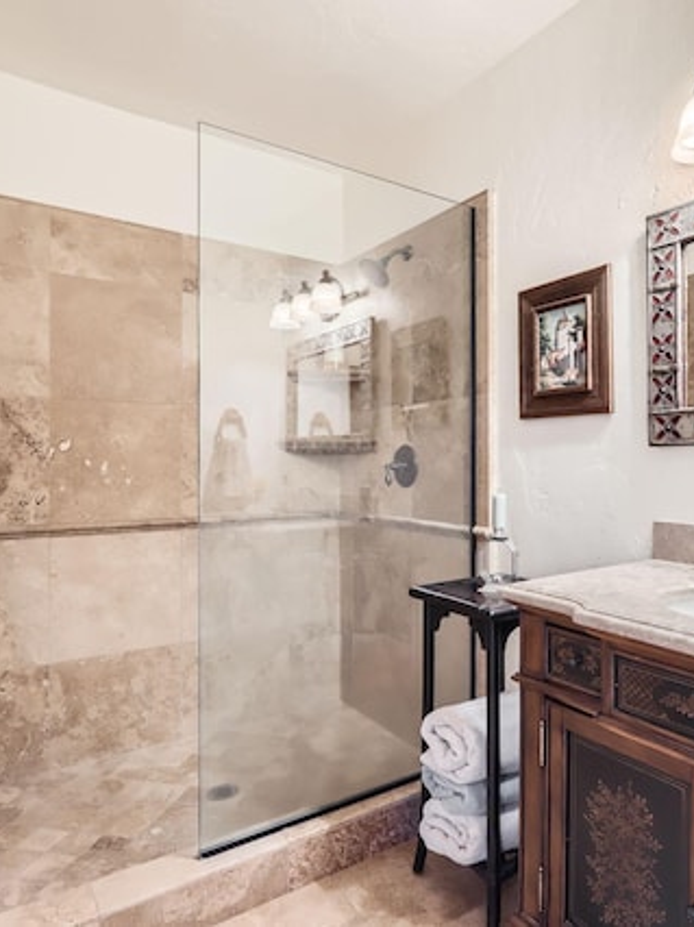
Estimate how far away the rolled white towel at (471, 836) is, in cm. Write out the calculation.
Opposite edges: (418, 827), (519, 838)
True span: about 26.8 cm
Span in the image = sqrt((519 - 418)^2 + (838 - 827)^2) = 102 px
Focal length: about 630 px
Distance from the camera = focal length * true span / span in the image = 630 * 26.8 / 102 = 165.5 cm
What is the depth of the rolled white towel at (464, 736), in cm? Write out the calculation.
Opposite edges: (420, 736), (520, 736)
True span: about 26.6 cm
Span in the image = 520 - 420 = 100 px
Distance from the camera = focal length * true span / span in the image = 630 * 26.6 / 100 = 167.6 cm
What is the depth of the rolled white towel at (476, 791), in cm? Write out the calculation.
Opposite edges: (424, 788), (519, 797)
True span: about 25.7 cm
Span in the image = sqrt((519 - 424)^2 + (797 - 788)^2) = 95 px
Distance from the camera = focal length * true span / span in the image = 630 * 25.7 / 95 = 170.4 cm
